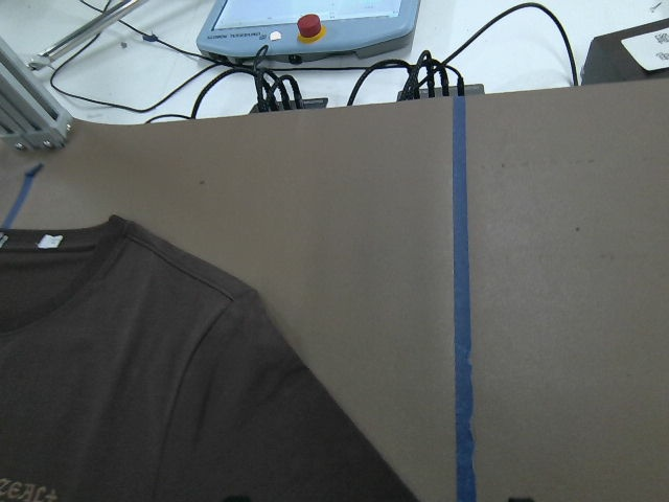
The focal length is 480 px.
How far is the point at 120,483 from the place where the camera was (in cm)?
29.3

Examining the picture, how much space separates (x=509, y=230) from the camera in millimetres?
330

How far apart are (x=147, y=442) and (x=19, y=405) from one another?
0.354 feet

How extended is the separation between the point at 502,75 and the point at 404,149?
0.765ft

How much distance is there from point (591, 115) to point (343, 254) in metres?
0.217

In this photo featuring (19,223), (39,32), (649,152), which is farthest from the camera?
(39,32)

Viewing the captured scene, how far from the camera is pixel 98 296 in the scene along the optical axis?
14.57 inches

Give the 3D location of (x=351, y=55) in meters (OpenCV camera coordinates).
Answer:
(0.020, -0.246, 0.616)

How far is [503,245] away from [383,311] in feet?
0.304

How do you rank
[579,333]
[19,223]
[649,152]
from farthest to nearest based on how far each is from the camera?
1. [19,223]
2. [649,152]
3. [579,333]

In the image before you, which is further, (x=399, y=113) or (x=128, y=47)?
(x=128, y=47)

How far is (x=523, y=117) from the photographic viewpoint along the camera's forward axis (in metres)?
0.379

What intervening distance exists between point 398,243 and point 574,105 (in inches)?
7.09

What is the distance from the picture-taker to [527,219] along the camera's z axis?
332 mm

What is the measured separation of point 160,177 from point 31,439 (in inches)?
8.77

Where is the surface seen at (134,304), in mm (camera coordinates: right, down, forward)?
(-150, 41, 359)

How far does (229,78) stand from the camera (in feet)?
2.122

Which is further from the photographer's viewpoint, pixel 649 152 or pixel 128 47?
pixel 128 47

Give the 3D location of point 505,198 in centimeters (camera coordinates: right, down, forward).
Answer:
(12.1, -3.6, 34.4)

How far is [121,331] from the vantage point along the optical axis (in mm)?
350

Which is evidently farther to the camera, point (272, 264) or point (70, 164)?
point (70, 164)

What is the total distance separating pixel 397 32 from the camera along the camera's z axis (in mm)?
581

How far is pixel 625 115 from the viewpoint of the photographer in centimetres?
36.0
